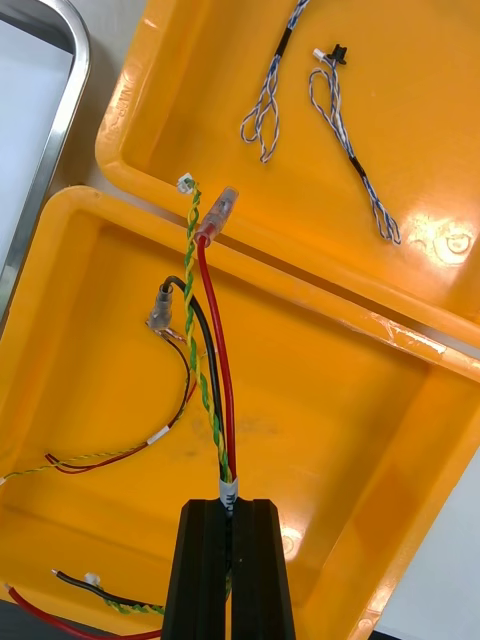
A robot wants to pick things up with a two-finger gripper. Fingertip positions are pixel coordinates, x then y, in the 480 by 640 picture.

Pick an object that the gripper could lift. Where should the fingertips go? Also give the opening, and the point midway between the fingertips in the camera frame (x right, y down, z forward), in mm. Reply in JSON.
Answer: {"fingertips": [[183, 325], [249, 312]], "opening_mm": 26, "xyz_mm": [-6, 0, 155]}

